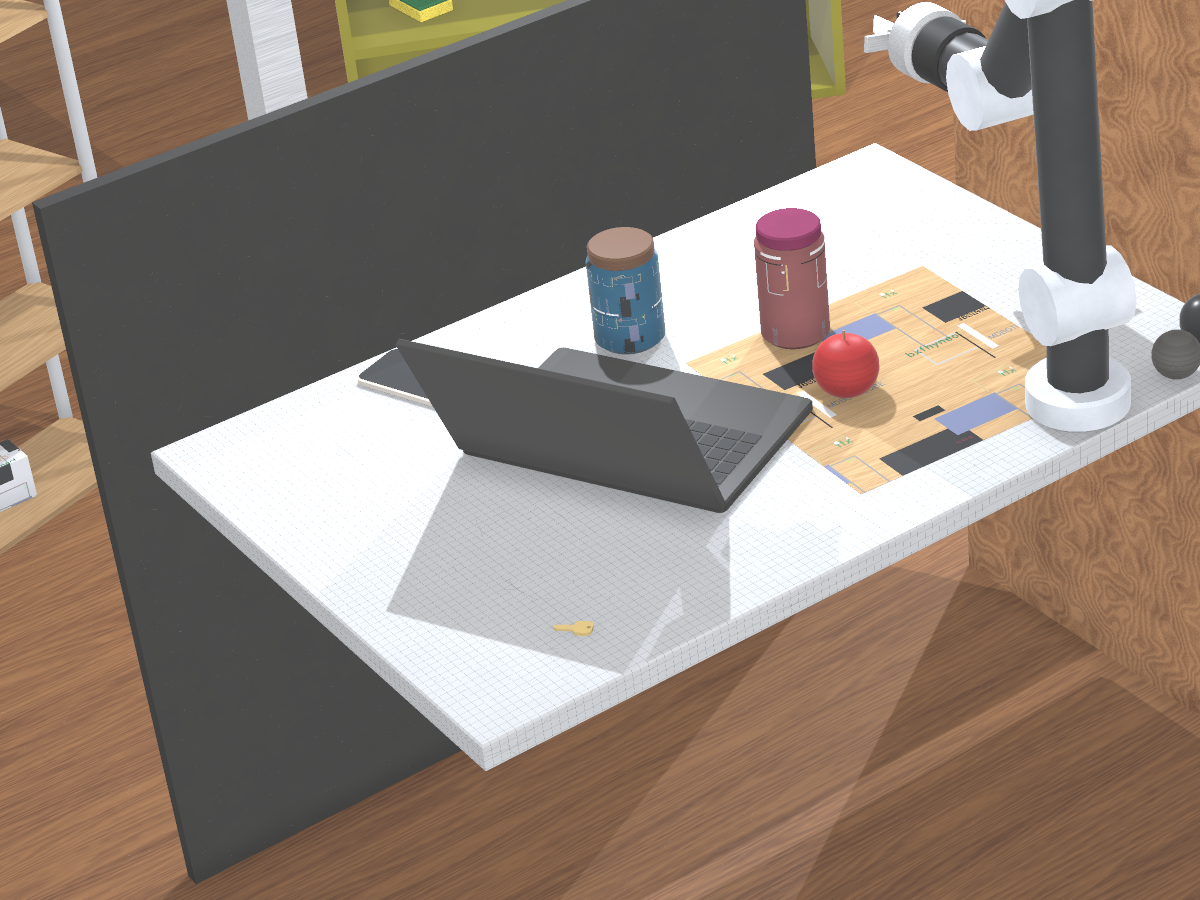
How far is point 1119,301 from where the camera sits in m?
2.81

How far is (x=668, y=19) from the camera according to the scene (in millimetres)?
3347

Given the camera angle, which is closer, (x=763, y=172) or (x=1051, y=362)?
(x=1051, y=362)

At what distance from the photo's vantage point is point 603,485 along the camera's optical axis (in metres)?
2.87

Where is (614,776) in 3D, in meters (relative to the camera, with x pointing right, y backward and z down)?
(0.018, -3.568, 0.402)

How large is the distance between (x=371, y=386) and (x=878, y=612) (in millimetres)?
986

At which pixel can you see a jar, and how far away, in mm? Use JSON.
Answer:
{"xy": [791, 278], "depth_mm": 3001}

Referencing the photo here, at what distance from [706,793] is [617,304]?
756mm

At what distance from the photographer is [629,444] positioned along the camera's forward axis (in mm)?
2768

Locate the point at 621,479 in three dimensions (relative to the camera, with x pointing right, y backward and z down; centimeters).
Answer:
(2.1, -284.3, 2.9)

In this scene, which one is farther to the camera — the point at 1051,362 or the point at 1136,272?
the point at 1136,272

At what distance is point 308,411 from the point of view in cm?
304.7

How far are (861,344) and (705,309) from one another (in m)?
0.26

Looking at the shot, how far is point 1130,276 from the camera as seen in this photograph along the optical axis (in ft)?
9.23

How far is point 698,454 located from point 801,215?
0.40m

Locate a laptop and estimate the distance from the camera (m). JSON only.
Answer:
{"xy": [610, 421], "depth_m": 2.743}

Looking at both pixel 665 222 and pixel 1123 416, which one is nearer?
pixel 1123 416

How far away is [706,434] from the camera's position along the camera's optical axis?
9.555 ft

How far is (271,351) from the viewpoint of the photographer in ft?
10.55
